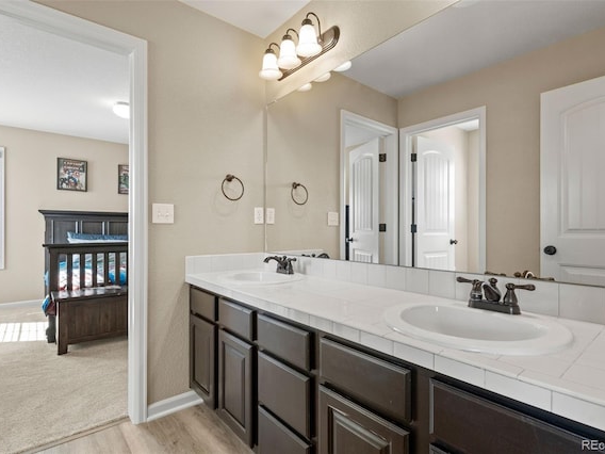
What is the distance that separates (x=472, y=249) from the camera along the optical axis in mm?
1261

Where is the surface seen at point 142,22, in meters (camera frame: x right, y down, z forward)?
(-0.92, -1.18, 1.91)

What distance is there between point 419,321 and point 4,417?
2.50 metres

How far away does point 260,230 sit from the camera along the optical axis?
2440mm

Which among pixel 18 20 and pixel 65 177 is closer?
pixel 18 20

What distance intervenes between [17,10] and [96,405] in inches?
87.4

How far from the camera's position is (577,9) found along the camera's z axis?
101 centimetres

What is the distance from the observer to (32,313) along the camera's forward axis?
173 inches

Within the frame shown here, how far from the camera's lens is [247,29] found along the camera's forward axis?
2.32 metres

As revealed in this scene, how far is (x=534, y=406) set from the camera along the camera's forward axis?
2.06 feet

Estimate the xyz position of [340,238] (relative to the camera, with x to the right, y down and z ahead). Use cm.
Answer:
(22, 6, 188)

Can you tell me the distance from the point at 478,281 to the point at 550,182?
40cm

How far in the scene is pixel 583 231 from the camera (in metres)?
0.98

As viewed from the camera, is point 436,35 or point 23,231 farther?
point 23,231

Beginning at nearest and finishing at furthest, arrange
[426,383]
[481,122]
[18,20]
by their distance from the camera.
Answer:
[426,383] < [481,122] < [18,20]

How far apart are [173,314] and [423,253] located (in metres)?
1.53

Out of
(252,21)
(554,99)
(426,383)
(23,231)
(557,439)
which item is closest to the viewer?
(557,439)

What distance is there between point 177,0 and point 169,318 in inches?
77.0

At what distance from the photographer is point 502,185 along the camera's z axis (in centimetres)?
118

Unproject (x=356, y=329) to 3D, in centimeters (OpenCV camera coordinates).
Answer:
(16, 31, 98)

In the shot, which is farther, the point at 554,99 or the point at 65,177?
the point at 65,177

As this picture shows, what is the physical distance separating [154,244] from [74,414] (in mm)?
1159

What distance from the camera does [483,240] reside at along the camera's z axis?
1.24 meters
